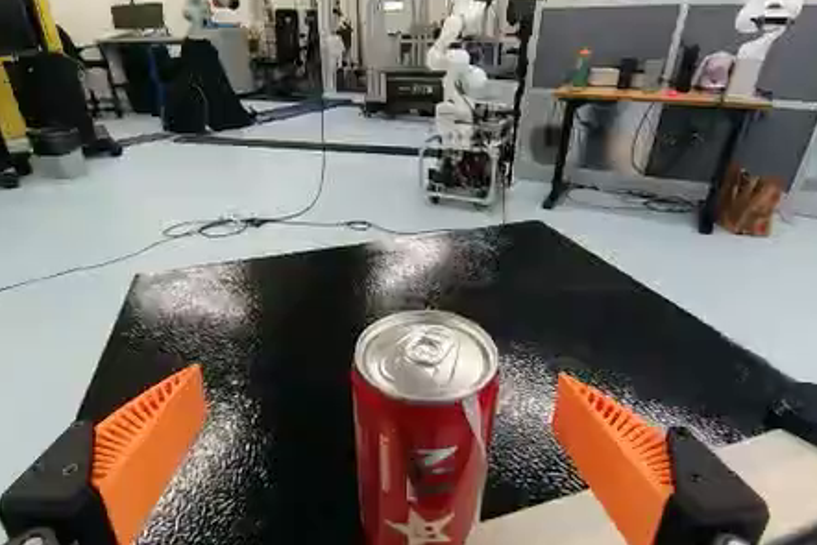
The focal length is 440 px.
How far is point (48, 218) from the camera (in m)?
2.772
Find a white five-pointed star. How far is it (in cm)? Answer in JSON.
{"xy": [422, 531], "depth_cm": 17.8}
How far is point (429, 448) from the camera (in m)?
0.154
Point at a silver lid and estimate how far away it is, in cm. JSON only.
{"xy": [416, 355], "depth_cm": 16.3}
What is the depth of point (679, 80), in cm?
270.9
